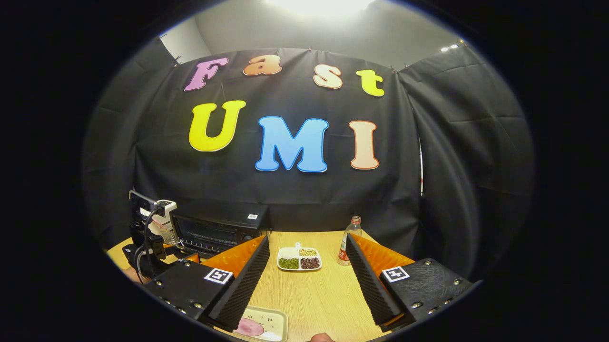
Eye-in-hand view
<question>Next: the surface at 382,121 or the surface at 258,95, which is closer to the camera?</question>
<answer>the surface at 258,95</answer>
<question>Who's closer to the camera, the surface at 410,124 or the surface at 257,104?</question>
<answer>the surface at 257,104</answer>
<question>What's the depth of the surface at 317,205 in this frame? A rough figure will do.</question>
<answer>716 mm</answer>
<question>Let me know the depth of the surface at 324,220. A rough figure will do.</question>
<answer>726 mm</answer>
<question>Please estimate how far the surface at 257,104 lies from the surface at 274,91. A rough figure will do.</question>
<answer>124 mm</answer>
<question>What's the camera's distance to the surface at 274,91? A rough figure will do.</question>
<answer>670 mm</answer>
